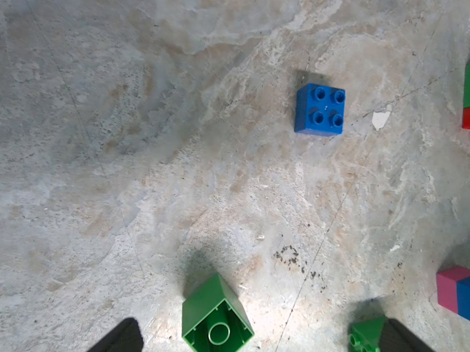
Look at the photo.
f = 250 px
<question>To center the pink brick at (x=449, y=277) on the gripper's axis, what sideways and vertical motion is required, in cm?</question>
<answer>right: 18.4 centimetres, down: 10.0 centimetres</answer>
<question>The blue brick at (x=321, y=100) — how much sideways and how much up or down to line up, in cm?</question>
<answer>right: 4.4 centimetres, up: 5.5 centimetres</answer>
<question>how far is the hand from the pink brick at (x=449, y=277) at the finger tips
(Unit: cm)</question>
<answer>roughly 24.1 centimetres</answer>
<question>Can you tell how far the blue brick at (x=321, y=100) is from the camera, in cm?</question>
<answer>roughly 18.4 centimetres</answer>
